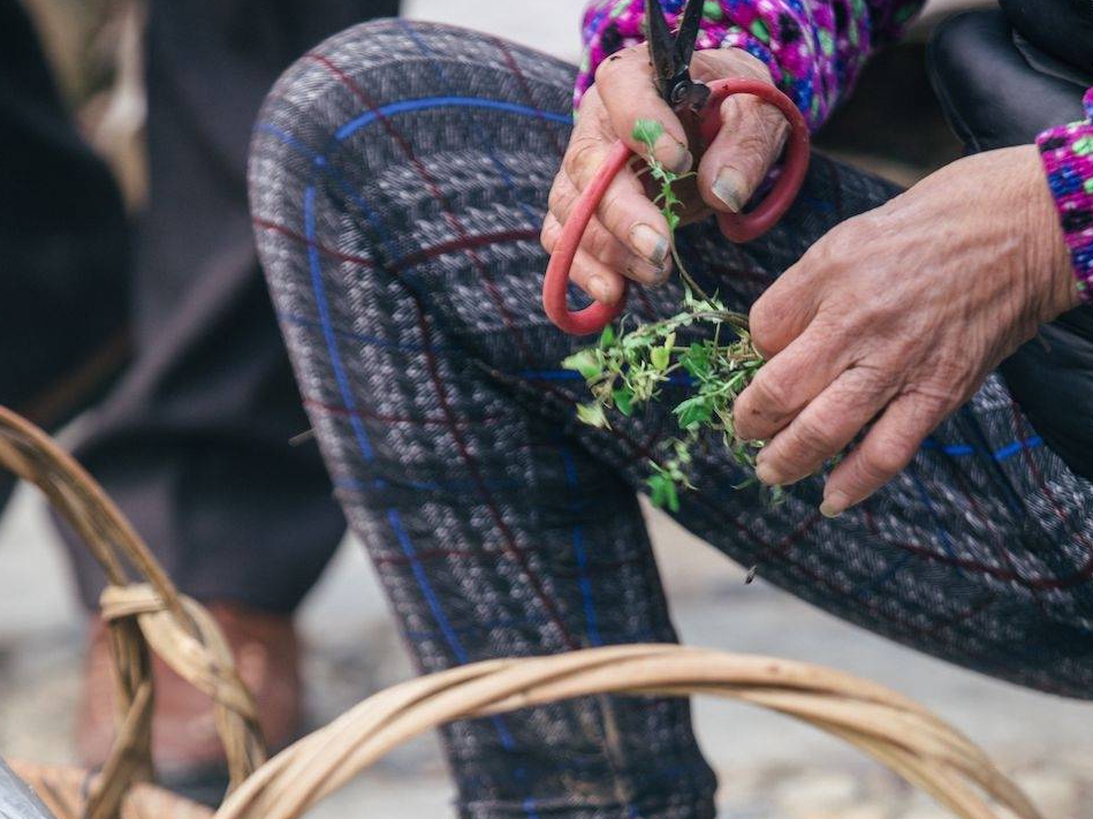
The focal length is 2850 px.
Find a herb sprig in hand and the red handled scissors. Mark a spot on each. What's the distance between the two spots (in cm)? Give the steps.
Herb sprig in hand: pixel (672, 357), depth ≈ 102.6 cm
Red handled scissors: pixel (703, 135), depth ≈ 97.0 cm
Gap across the image ≈ 6.8 cm
Depth gap = 102.6 - 97.0 = 5.6 cm
Distance = sqrt(gap across the image^2 + depth gap^2) = sqrt(6.8^2 + 5.6^2) = 8.8 cm
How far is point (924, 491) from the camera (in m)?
1.056
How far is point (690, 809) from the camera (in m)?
1.159
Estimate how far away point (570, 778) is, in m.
1.146
